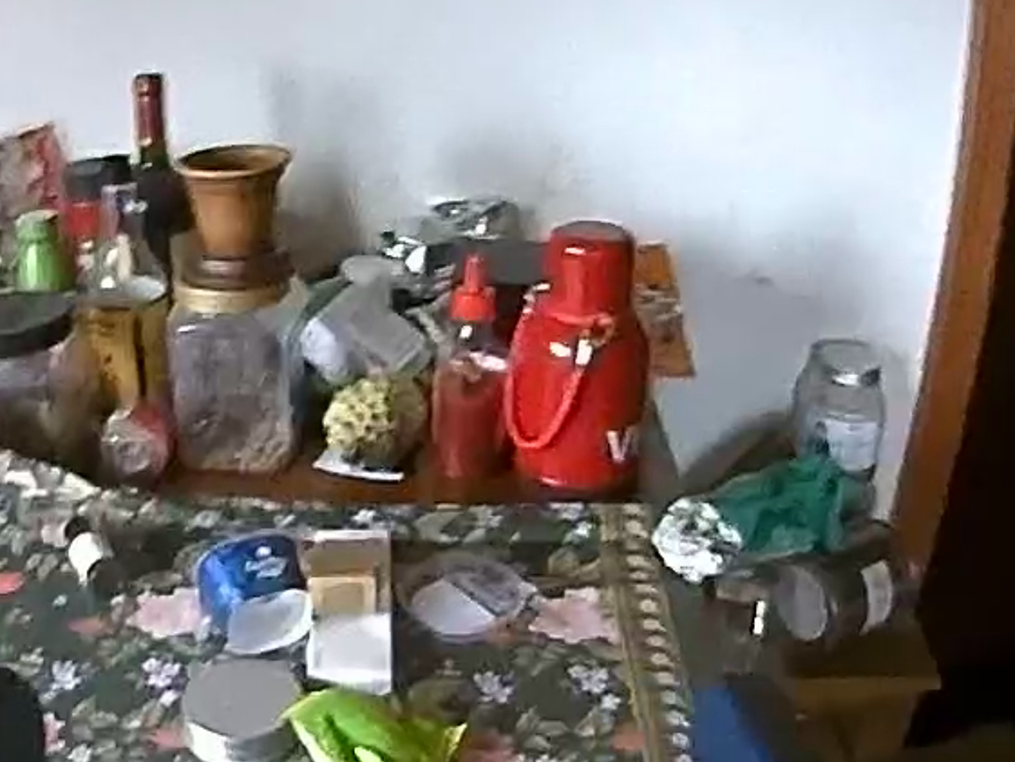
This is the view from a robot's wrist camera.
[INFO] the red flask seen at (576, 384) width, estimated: 9.8 centimeters
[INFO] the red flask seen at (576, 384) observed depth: 76.0 centimeters
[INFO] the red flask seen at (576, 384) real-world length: 19.5 centimeters
